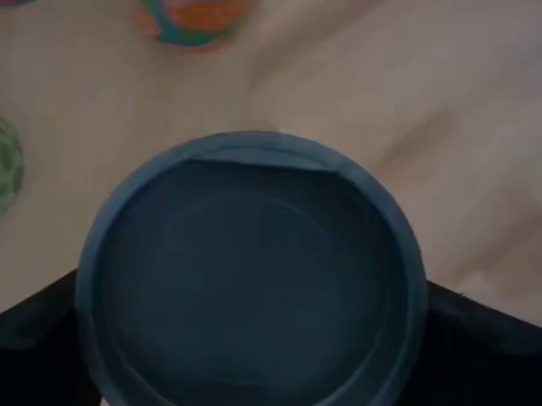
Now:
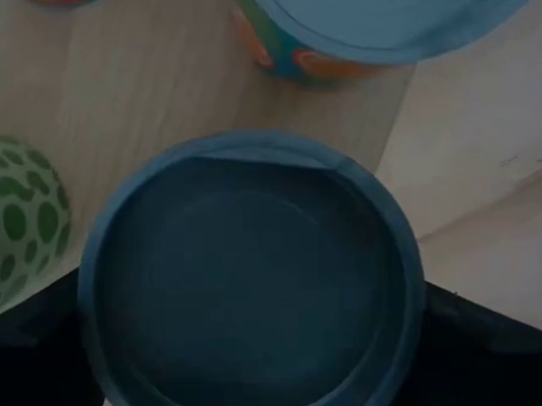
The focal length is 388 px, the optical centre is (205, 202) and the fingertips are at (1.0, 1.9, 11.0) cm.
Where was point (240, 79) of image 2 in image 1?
[142, 55]
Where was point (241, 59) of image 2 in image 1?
[140, 40]
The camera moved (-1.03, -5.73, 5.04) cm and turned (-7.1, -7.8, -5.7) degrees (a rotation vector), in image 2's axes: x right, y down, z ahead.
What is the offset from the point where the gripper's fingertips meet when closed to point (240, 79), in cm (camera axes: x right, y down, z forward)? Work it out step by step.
In image 1: (142, 55)
Lens distortion: small
Corrected for the turn = (142, 55) rotated by (7.1, 7.8, 5.7) degrees = (211, -4)
Shift in y = -4 − 79 = -83 px
Pixels from centre = -4 − 202 = -206 px
Depth = (focal length × move down − pixels from centre × move ahead) / shift = (388 × (-5.73) − (-206) × 5.04) / (-83) = (-2223.24 − (-1038.24)) / (-83) = -1185 / (-83) = 14.3 cm
Right of the camera = (x − centre x) × depth / focal length = (240 − 205) × 14.3 / 388 = 1.3 cm
Down from the camera = (y − centre y) × depth / focal length = (79 − 202) × 14.3 / 388 = -4.5 cm
From the fingertips = (right, down, depth) − fingertips = (1.3, -4.5, 14.3) − (1.0, 1.9, 11.0) = (0.3, -6.4, 3.3) cm
Between the fingers? no
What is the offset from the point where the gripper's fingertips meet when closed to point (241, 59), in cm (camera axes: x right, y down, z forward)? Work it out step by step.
In image 1: (140, 40)
Lens distortion: small
Corrected for the turn = (140, 40) rotated by (7.1, 7.8, 5.7) degrees = (211, -21)
Shift in y = -21 − 59 = -80 px
Pixels from centre = -21 − 202 = -223 px
Depth = (focal length × move down − pixels from centre × move ahead) / shift = (388 × (-5.73) − (-223) × 5.04) / (-80) = (-2223.24 − (-1123.92)) / (-80) = -1099.32 / (-80) = 13.7 cm
Right of the camera = (x − centre x) × depth / focal length = (241 − 205) × 13.7 / 388 = 1.3 cm
Down from the camera = (y − centre y) × depth / focal length = (59 − 202) × 13.7 / 388 = -5.0 cm
From the fingertips = (right, down, depth) − fingertips = (1.3, -5.0, 13.7) − (1.0, 1.9, 11.0) = (0.3, -6.9, 2.7) cm
Between the fingers? no
